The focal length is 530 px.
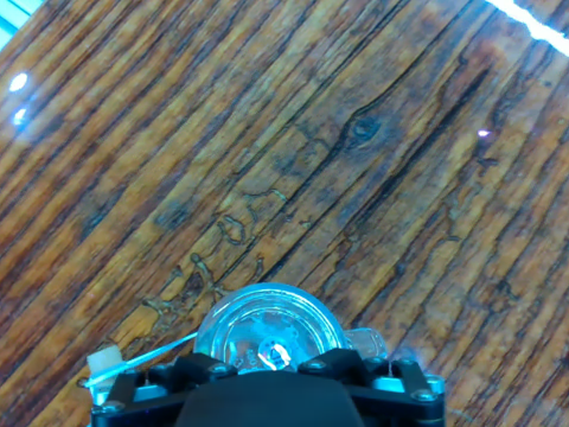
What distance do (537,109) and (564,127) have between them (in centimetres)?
2.7

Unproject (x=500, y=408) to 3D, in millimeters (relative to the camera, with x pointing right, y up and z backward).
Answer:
(168, -152, -421)

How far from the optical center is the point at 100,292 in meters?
0.42

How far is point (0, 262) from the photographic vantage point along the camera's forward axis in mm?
426

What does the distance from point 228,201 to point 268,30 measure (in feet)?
0.50

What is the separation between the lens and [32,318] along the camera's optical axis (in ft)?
1.38

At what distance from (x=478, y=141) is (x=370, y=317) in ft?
0.56

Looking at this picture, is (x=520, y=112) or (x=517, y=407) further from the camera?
(x=520, y=112)

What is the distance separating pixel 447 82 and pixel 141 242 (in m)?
0.29

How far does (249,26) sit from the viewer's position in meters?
0.46

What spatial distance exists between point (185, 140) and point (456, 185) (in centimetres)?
22.8

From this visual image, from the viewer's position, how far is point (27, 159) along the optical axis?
43.9 cm

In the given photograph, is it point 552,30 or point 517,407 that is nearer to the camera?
point 517,407

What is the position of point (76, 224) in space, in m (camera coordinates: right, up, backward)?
(-0.169, -0.009, -0.432)

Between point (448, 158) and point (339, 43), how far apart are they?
135 mm

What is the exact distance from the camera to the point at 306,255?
0.43 m

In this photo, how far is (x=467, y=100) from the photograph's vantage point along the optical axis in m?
0.46

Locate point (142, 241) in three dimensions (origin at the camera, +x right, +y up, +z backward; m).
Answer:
(-0.115, -0.023, -0.432)

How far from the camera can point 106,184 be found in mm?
438

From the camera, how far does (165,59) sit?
456 mm
